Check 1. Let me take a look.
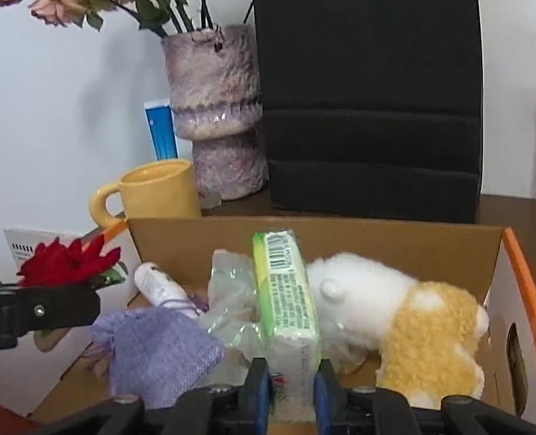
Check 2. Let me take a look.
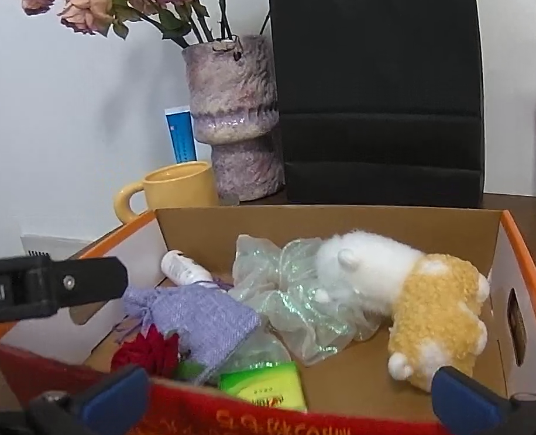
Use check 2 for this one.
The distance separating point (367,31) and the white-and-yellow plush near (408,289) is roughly 33 cm.
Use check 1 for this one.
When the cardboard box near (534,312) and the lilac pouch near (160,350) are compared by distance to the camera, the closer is the cardboard box.
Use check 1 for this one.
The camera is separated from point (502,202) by 50 cm.
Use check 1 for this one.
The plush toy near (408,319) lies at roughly 23 cm from the camera.
